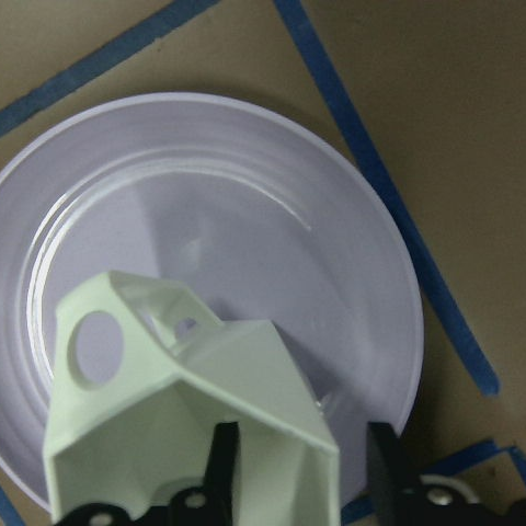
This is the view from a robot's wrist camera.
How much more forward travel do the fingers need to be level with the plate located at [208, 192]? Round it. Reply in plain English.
The forward distance from the fingertips along the gripper's axis to the plate located at [208, 192] is 7 cm.
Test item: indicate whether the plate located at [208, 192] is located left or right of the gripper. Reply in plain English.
To line up with the plate located at [208, 192], the gripper must shift left.
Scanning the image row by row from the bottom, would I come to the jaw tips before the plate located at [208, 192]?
Yes.
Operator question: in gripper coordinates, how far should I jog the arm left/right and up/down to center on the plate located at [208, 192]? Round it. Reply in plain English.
In the end effector's frame, pointing the fingers straight at the plate located at [208, 192] calls for a shift of 4 cm to the left and 8 cm up.
